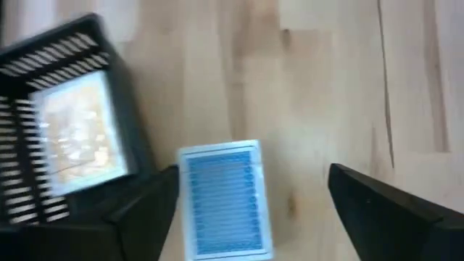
The gap between the jaw tips and the blue card is about 3.1 in.
